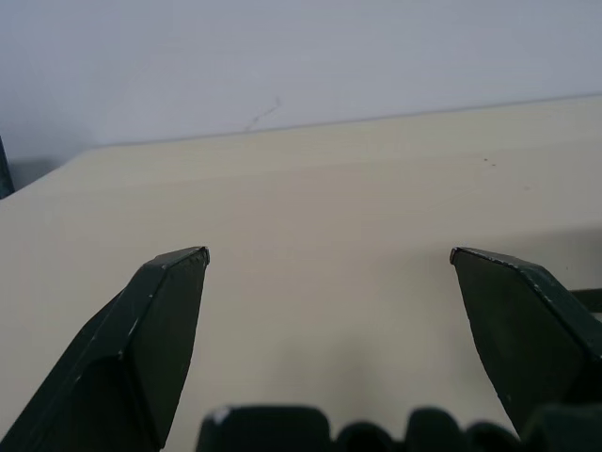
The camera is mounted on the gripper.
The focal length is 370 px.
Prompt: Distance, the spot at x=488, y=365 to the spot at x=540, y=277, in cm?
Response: 2.4

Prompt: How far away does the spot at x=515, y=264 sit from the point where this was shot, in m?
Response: 0.076

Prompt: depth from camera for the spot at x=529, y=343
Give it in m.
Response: 0.070

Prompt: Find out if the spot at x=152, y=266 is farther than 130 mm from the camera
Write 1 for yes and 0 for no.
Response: 0

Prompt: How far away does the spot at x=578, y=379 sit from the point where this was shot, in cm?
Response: 6.0

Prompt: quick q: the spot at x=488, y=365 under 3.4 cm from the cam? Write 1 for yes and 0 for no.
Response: 0

